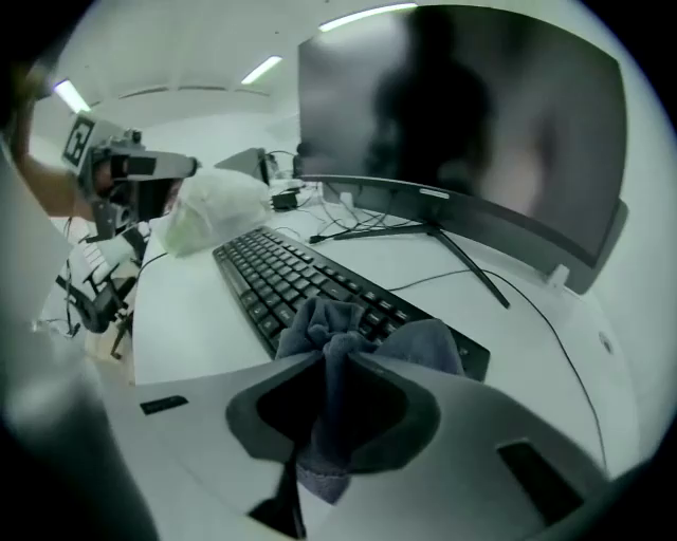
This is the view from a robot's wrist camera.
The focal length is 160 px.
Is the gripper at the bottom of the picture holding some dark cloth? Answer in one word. Yes
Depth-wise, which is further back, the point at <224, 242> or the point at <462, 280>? The point at <224, 242>
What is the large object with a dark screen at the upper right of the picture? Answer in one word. Monitor
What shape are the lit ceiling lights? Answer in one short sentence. They are long, thin strips.
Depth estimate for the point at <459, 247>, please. 263 mm
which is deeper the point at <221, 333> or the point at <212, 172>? The point at <212, 172>
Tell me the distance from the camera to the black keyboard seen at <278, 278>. 201 mm
